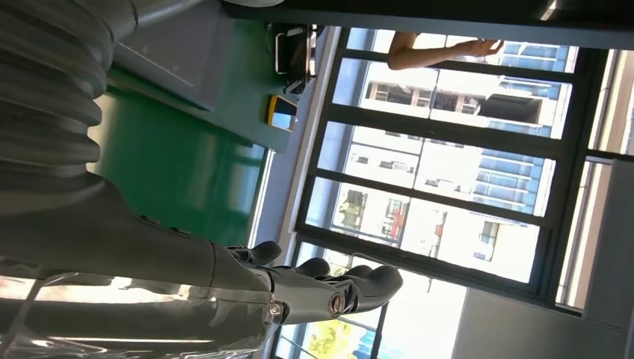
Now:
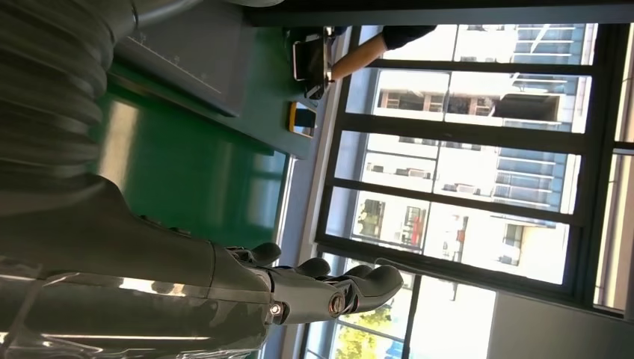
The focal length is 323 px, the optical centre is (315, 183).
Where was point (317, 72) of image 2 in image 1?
[299, 67]
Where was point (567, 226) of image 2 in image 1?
[537, 227]
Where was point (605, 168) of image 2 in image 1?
[577, 173]
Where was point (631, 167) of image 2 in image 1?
[601, 175]
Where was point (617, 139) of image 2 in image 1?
[591, 147]
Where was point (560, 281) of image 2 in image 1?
[527, 280]
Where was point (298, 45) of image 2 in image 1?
[281, 38]
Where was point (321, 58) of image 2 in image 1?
[303, 52]
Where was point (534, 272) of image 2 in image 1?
[504, 271]
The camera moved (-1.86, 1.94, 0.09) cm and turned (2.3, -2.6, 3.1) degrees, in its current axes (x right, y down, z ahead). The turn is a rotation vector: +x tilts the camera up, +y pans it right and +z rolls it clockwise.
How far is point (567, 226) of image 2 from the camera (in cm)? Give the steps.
Match in image 1: (537, 227)
Lens distortion: small
Without the rotation = (537, 227) rotated by (-2.3, 2.6, -3.1) degrees = (563, 229)
Parallax in x = 563 - 567 = -4 px, too small to triangulate
Depth ≈ 203.5 cm
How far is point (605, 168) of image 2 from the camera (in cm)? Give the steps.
Match in image 1: (577, 173)
Lens distortion: small
Without the rotation = (577, 173) rotated by (-2.3, 2.6, -3.1) degrees = (601, 171)
Parallax in x = 601 - 605 = -4 px, too small to triangulate
Depth ≈ 198.2 cm
